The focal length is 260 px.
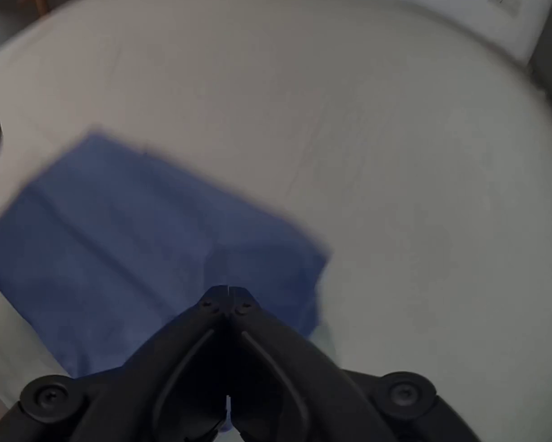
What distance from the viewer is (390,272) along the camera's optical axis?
0.668 feet

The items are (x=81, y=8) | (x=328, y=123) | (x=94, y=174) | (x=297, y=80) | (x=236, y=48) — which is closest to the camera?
(x=94, y=174)

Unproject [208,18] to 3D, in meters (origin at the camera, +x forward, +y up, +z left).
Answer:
(0.391, 0.402, 0.120)

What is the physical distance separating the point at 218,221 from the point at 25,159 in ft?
0.833

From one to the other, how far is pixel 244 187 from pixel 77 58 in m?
0.417

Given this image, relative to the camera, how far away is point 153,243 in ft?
0.601

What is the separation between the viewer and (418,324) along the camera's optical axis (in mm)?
186

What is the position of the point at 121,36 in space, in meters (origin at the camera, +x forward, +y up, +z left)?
(0.337, 0.348, 0.284)

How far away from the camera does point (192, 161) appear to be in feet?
0.739

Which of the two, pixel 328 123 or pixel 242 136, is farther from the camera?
pixel 328 123

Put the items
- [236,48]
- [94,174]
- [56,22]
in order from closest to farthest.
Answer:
[94,174] < [236,48] < [56,22]

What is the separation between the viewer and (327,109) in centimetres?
28.5

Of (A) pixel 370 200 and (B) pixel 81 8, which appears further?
(B) pixel 81 8

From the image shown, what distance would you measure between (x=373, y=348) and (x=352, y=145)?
19.5 centimetres

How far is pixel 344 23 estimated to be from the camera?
1.470 ft

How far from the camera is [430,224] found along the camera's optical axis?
231 millimetres

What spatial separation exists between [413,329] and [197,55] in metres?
0.425

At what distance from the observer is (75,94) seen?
252 mm

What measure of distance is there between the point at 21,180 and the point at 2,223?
0.058m

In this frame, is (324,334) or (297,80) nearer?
(324,334)

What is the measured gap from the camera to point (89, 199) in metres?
0.188

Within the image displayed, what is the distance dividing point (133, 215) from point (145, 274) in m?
0.054

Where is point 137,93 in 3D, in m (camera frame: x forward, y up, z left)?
(0.263, 0.159, 0.172)
